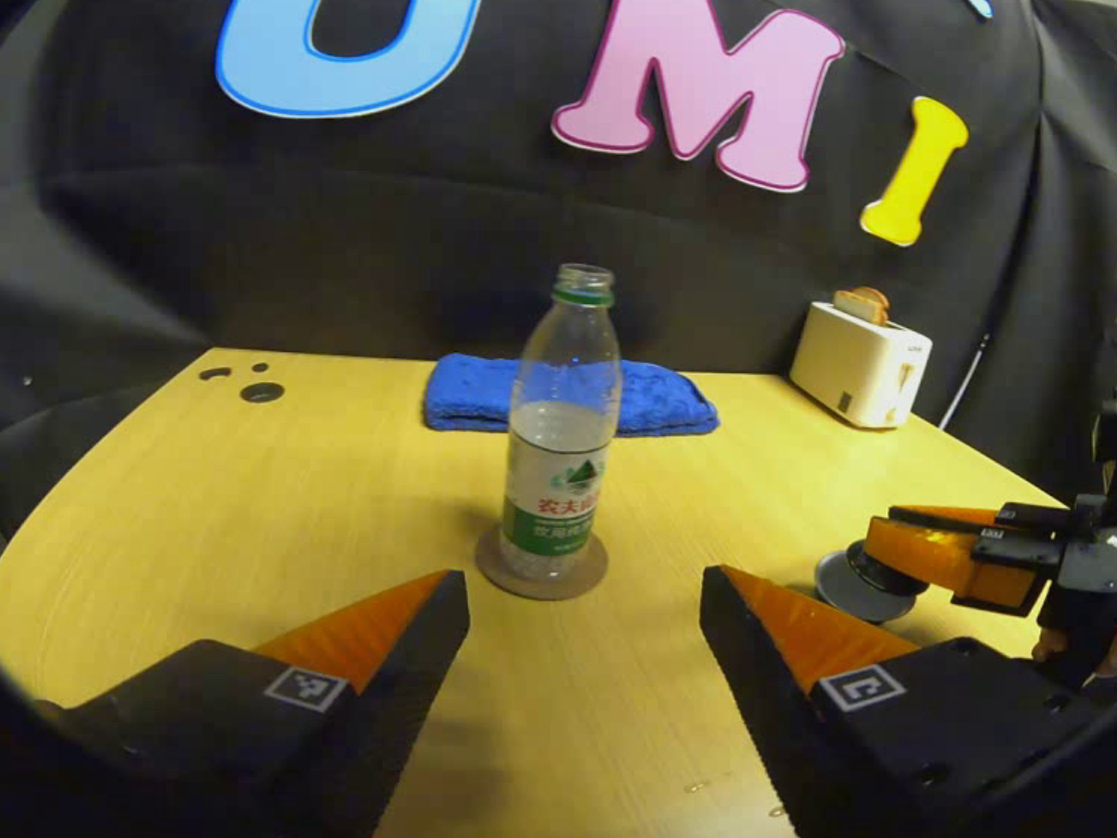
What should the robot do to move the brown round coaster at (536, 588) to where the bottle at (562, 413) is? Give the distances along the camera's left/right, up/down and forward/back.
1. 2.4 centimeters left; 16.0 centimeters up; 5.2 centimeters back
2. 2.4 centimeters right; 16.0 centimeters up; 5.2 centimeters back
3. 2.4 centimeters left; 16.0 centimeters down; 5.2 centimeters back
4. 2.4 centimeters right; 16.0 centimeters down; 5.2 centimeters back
2
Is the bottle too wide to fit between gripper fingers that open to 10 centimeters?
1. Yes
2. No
2
